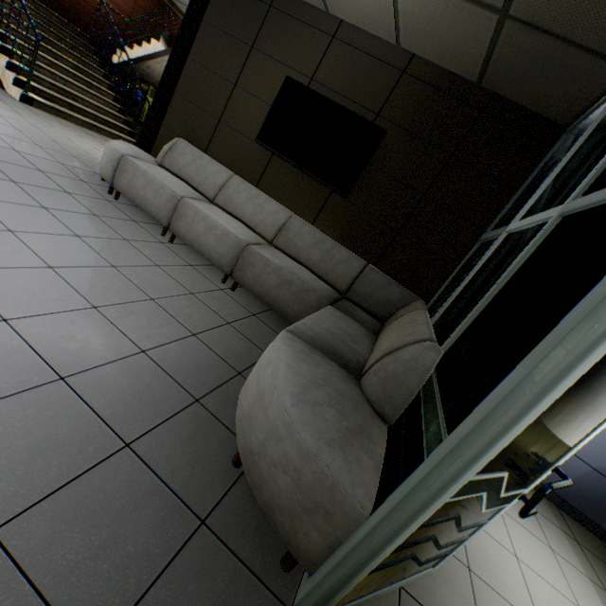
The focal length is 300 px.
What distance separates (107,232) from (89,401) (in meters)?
2.28

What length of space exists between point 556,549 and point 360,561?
2.98 m

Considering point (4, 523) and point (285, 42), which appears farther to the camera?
point (285, 42)

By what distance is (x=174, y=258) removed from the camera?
352 cm

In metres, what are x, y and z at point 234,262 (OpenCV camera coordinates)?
(-0.80, -0.47, 3.54)

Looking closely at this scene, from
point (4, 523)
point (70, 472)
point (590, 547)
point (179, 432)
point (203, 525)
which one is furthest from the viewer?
point (590, 547)

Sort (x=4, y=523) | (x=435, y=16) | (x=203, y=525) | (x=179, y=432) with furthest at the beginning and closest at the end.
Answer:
(x=435, y=16)
(x=179, y=432)
(x=203, y=525)
(x=4, y=523)

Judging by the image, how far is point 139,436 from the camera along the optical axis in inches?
59.6

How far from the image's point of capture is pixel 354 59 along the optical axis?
3648 mm

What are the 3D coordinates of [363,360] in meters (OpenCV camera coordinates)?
(0.45, 0.43, 2.26)

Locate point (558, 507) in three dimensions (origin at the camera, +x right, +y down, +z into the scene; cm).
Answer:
(294, 235, 350)

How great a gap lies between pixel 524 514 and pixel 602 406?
572mm

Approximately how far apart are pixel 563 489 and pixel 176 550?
432cm

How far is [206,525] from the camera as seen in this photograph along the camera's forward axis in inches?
52.7

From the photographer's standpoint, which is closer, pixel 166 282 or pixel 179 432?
pixel 179 432

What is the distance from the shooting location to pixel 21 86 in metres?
5.81

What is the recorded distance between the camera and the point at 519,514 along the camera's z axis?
135 centimetres

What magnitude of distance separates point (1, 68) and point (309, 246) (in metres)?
7.13

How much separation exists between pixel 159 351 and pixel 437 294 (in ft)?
10.0

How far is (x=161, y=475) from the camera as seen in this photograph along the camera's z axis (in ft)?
4.63

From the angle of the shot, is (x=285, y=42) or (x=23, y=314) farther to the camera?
(x=285, y=42)

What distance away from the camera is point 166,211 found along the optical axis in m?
3.78

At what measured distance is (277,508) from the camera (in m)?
1.30
